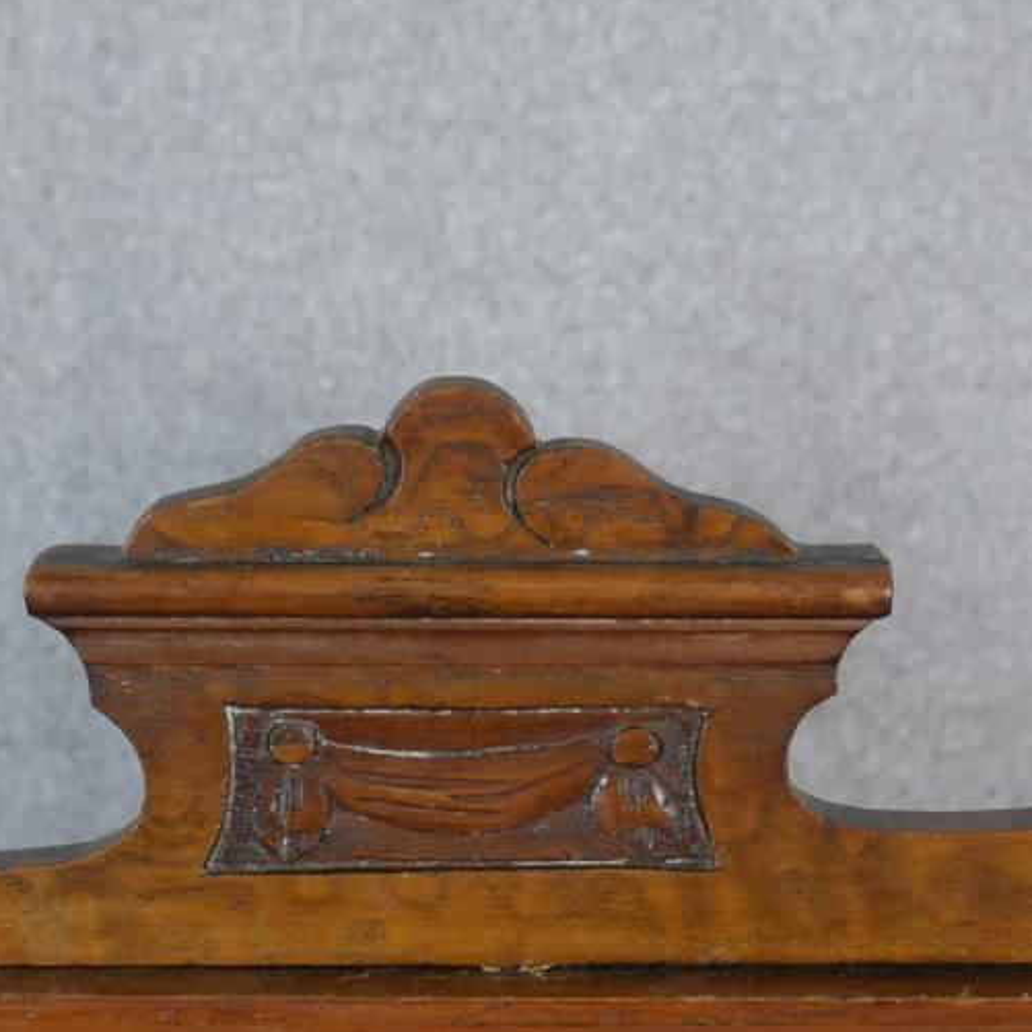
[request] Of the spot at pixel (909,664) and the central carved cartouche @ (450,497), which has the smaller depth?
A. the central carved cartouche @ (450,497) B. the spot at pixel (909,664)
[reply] A
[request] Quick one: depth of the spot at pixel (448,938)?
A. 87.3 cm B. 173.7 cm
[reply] A
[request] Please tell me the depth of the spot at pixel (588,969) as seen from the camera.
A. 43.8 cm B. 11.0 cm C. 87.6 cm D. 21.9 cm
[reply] C
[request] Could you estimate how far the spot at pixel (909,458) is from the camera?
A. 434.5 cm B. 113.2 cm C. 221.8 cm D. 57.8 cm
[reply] B
